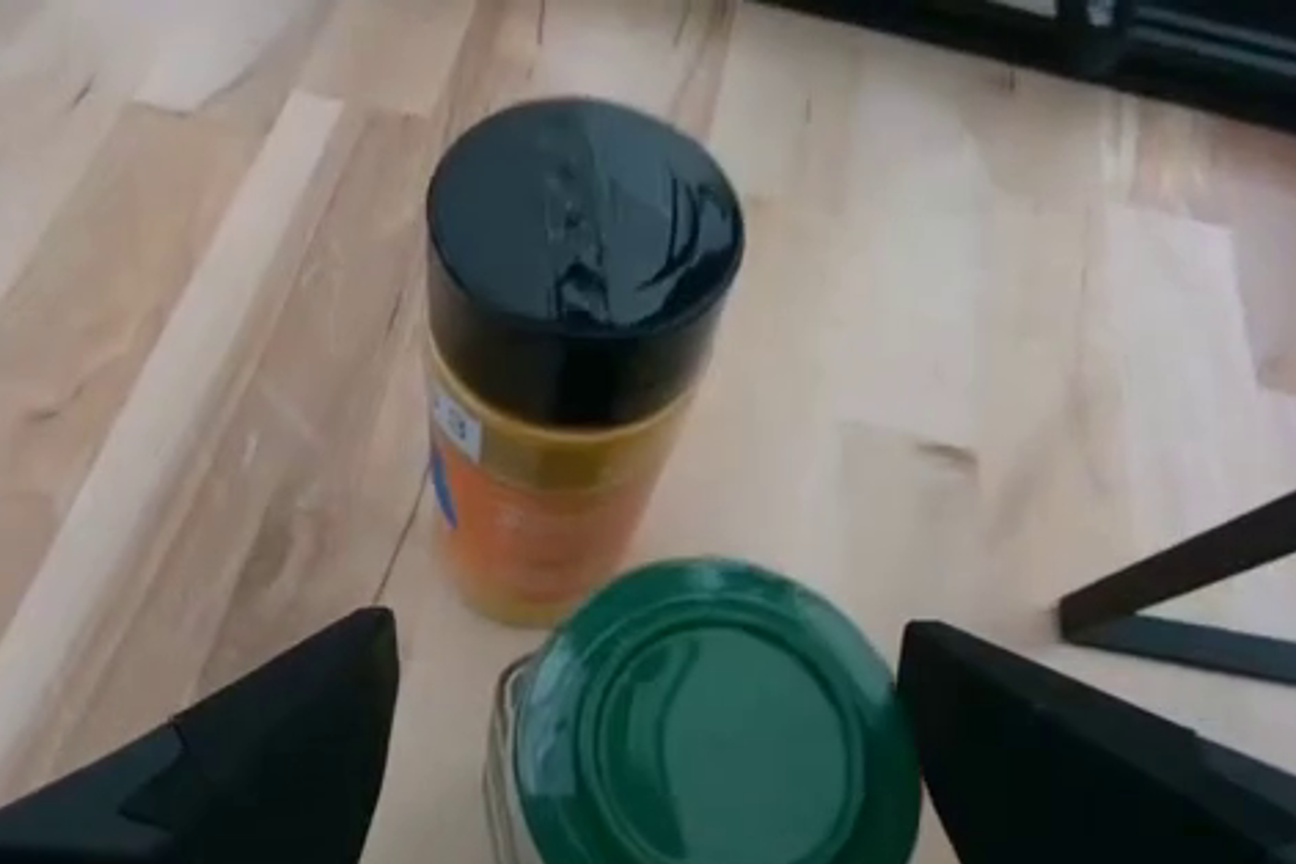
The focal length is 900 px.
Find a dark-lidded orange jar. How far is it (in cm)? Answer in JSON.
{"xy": [581, 202], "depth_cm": 12.2}
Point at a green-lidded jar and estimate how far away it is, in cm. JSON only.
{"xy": [705, 782], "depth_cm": 9.5}
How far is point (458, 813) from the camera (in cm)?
19.0
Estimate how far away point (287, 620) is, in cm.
20.5
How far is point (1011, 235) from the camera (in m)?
0.285
